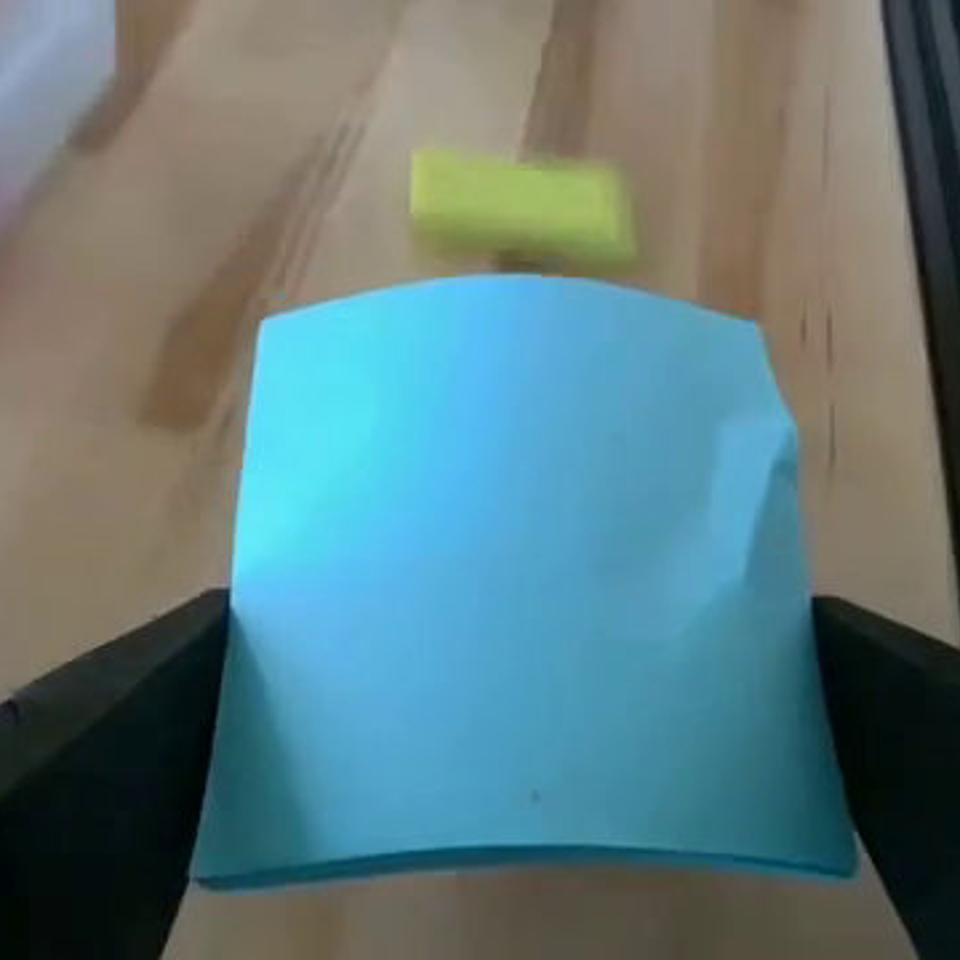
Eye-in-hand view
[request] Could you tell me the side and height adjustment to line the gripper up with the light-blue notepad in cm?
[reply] 0.4 cm to the left, then 1.6 cm up
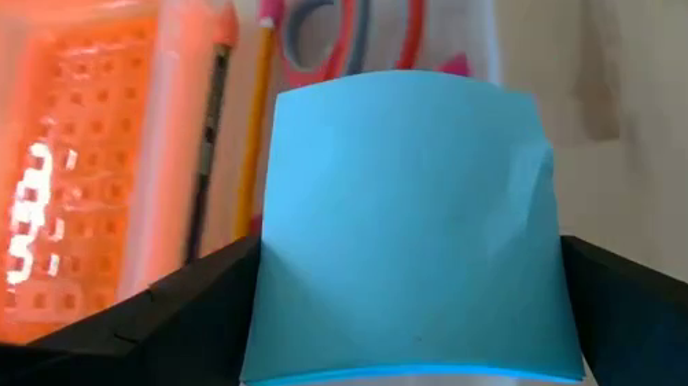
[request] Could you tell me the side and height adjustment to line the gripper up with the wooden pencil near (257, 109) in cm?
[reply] 6.5 cm to the left, then 1.8 cm up
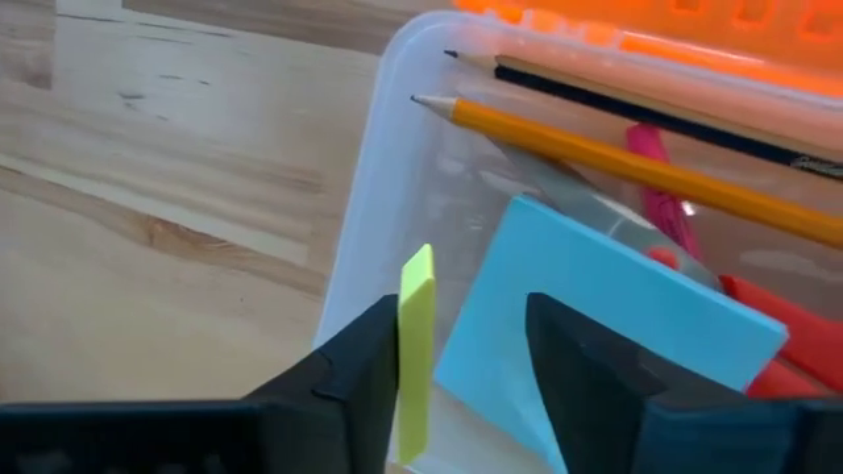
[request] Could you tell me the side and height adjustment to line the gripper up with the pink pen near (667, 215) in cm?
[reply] 6.0 cm to the right, then 1.8 cm up
